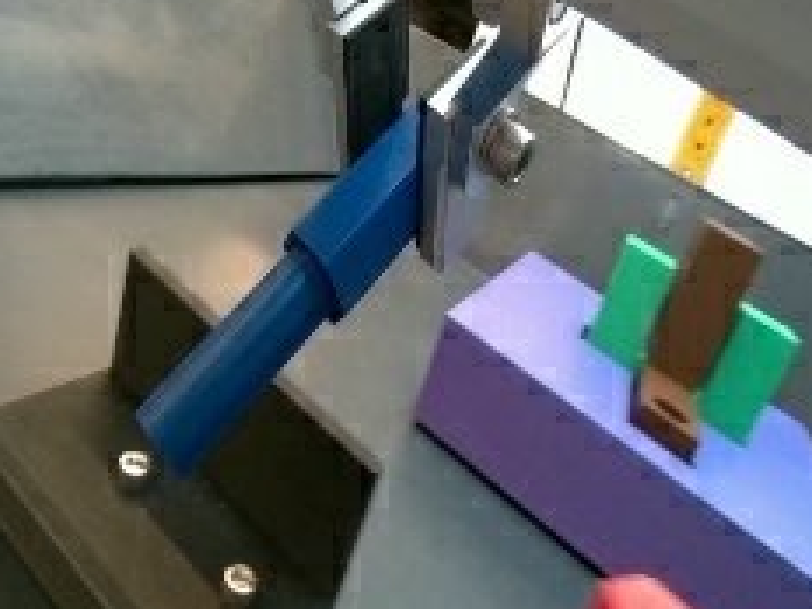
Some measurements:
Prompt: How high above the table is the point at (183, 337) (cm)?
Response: 3.8 centimeters

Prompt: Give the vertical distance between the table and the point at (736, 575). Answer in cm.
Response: 3.8 centimeters

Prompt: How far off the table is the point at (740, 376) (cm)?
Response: 8.2 centimeters

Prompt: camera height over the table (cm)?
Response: 14.4 centimeters

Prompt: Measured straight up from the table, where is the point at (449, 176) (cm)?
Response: 12.6 centimeters

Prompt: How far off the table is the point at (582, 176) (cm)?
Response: 10.9 centimeters

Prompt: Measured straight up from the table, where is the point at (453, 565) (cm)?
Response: 0.0 centimeters

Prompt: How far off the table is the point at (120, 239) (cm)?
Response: 0.0 centimeters

